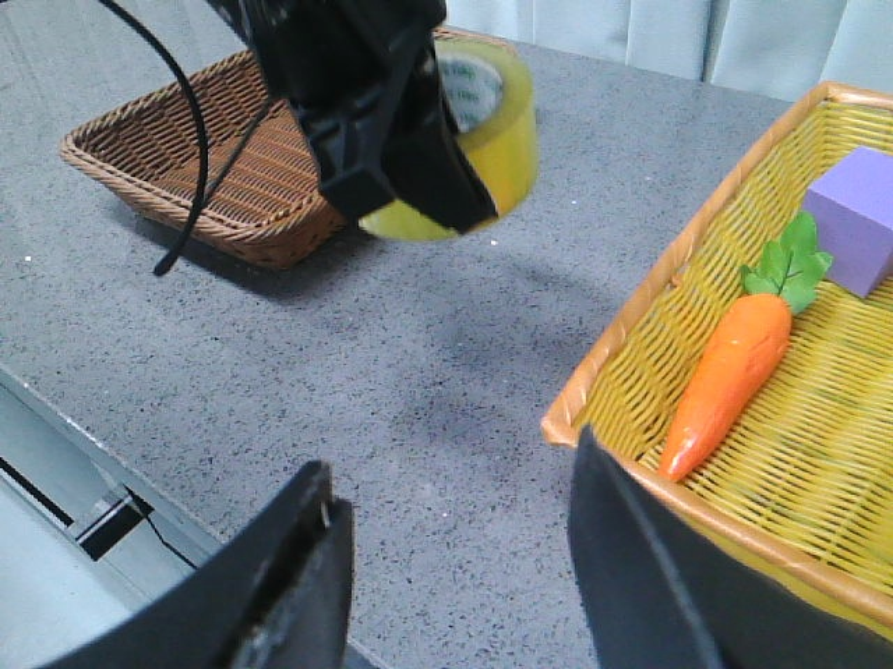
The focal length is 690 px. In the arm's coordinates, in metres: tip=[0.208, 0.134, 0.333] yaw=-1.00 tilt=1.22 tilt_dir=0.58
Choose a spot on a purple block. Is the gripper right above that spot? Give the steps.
Purple block: pixel (851, 215)
Where the gripper would land: below the picture
Offset right in the picture ≈ 0.234 m
Offset up in the picture ≈ 0.287 m
Picture right, in the arm's axes = (cos(yaw), sin(yaw)) = (cos(-1.00), sin(-1.00)) = (0.540, -0.841)
Picture up, in the arm's axes = (-sin(yaw), cos(yaw)) = (0.841, 0.540)
Move = offset right * picture right + offset up * picture up = 0.234 * (0.540, -0.841) + 0.287 * (0.841, 0.540) = (0.368, -0.042) m
Target = tip + move = (0.208, 0.134) + (0.368, -0.042) = (0.576, 0.092) m
Distance to move = sqrt(0.368^2 + (-0.042)^2) = 0.370 m
Lined up (within 0.02 m)? 0.370 >= 0.02, so no
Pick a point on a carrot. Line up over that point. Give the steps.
Carrot: pixel (726, 368)
Where the gripper would land: below the picture
Offset right in the picture ≈ 0.140 m
Offset up in the picture ≈ 0.198 m
Picture right, in the arm's axes = (cos(yaw), sin(yaw)) = (cos(-1.00), sin(-1.00)) = (0.540, -0.841)
Picture up, in the arm's axes = (-sin(yaw), cos(yaw)) = (0.841, 0.540)
Move = offset right * picture right + offset up * picture up = 0.140 * (0.540, -0.841) + 0.198 * (0.841, 0.540) = (0.242, -0.011) m
Target = tip + move = (0.208, 0.134) + (0.242, -0.011) = (0.450, 0.123) m
Distance to move = sqrt(0.242^2 + (-0.011)^2) = 0.242 m
Lined up before moving (within 0.02 m)? 0.242 >= 0.02, so no
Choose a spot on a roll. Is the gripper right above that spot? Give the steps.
Roll: pixel (468, 133)
Where the gripper would land: below the picture
Offset right in the picture ≈ 0.007 m
Offset up in the picture ≈ 0.232 m
Picture right, in the arm's axes = (cos(yaw), sin(yaw)) = (cos(-1.00), sin(-1.00)) = (0.540, -0.841)
Picture up, in the arm's axes = (-sin(yaw), cos(yaw)) = (0.841, 0.540)
Move = offset right * picture right + offset up * picture up = 0.007 * (0.540, -0.841) + 0.232 * (0.841, 0.540) = (0.199, 0.119) m
Target = tip + move = (0.208, 0.134) + (0.199, 0.119) = (0.407, 0.253) m
Distance to move = sqrt(0.199^2 + 0.119^2) = 0.232 m
Lined up (within 0.02 m)? 0.232 >= 0.02, so no
